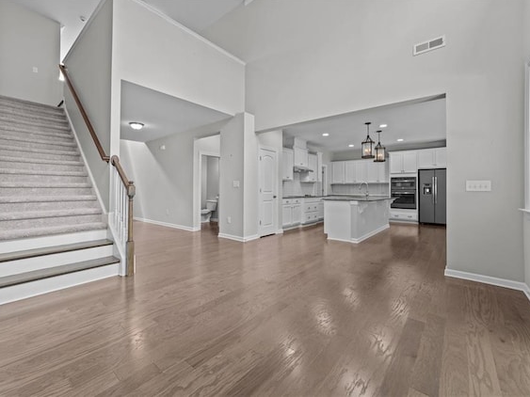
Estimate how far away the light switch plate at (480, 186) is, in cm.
284.4
